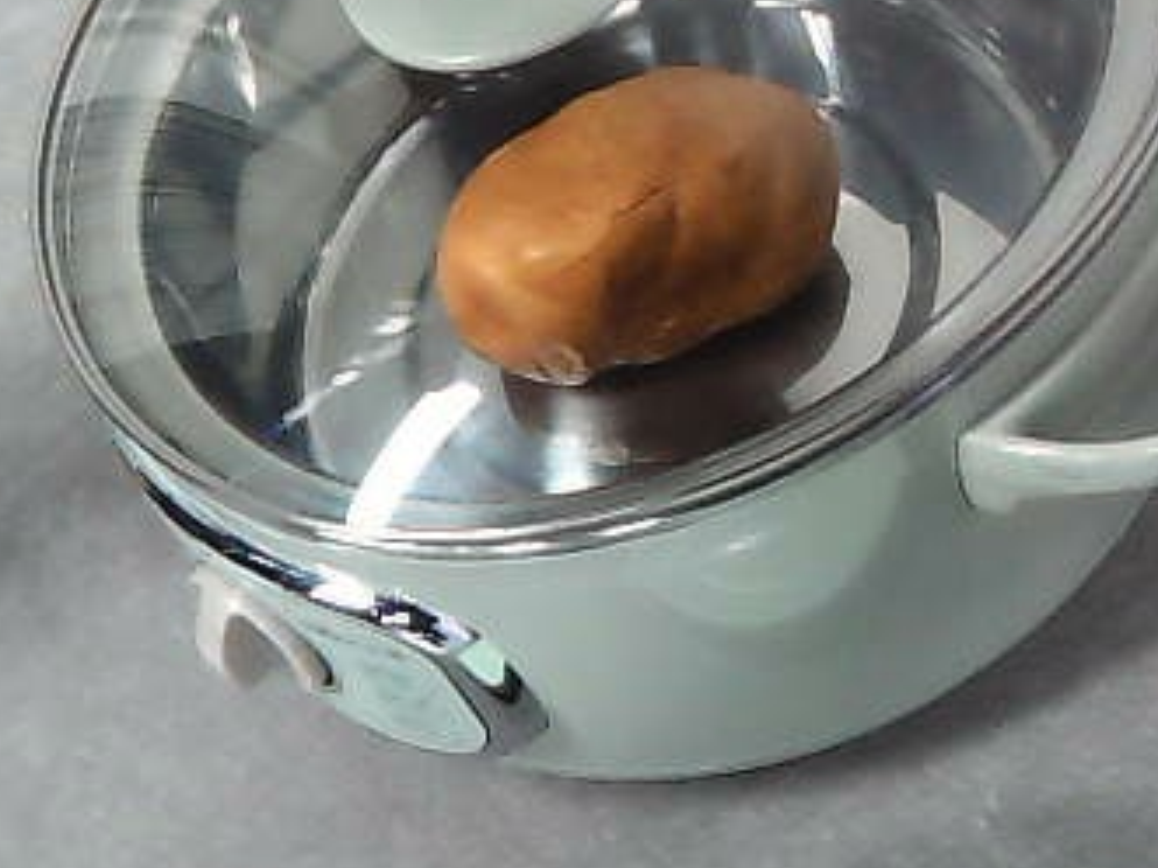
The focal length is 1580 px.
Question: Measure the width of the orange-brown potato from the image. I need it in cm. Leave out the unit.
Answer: 6.2

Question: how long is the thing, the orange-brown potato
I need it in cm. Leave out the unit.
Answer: 9.5

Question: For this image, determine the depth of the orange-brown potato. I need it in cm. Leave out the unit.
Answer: 34.5

